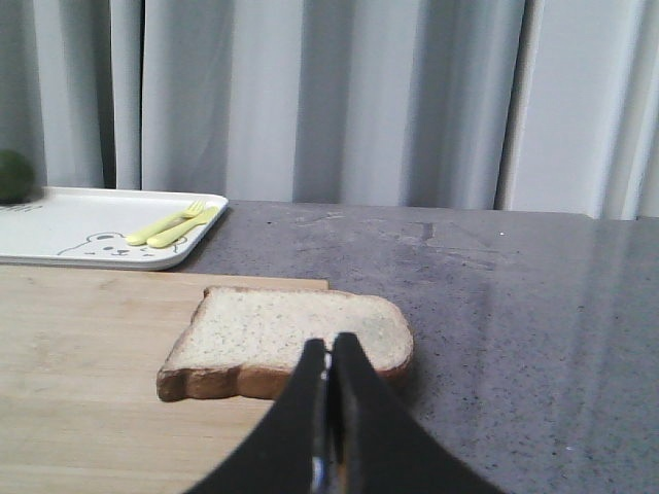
**Question:** What lateral offset separates the bread from the gripper's fingertips?
**Answer:** 5.3 cm to the left.

**Question:** How far ahead, along the approach direction, is the bread from the gripper fingers?
**Answer:** 15.1 cm.

